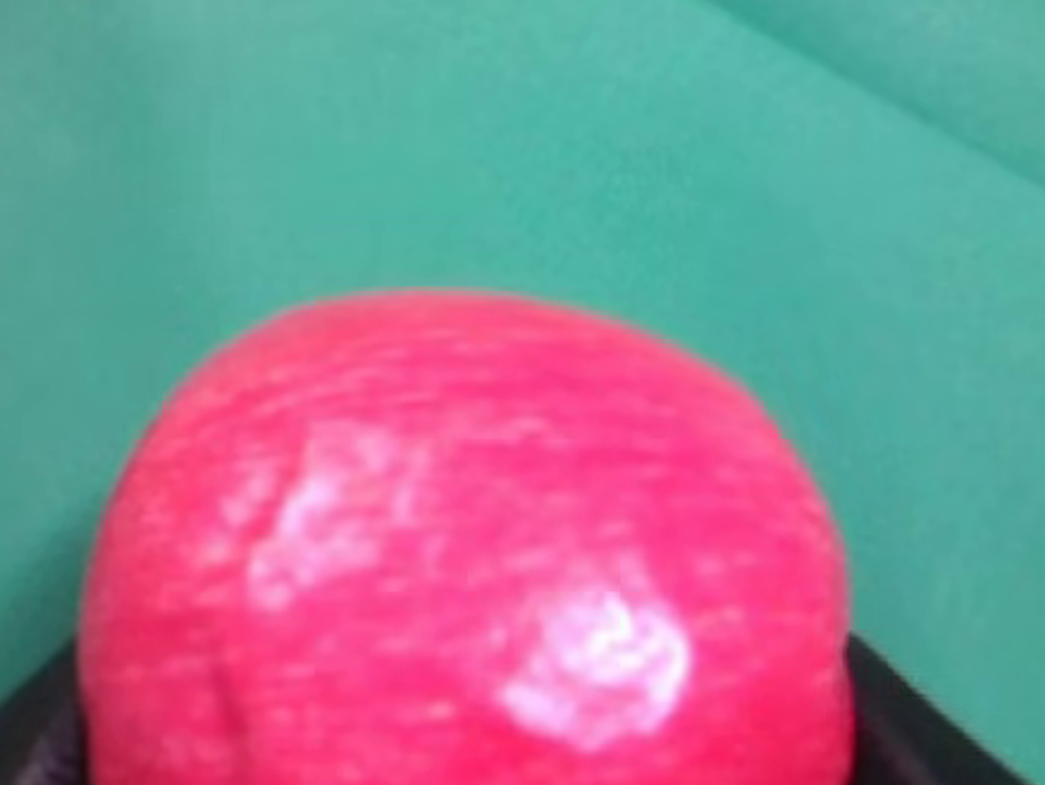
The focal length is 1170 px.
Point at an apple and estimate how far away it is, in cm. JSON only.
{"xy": [464, 609], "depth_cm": 8.4}
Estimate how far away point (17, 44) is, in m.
0.158
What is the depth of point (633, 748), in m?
0.082
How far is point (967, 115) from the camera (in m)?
0.150
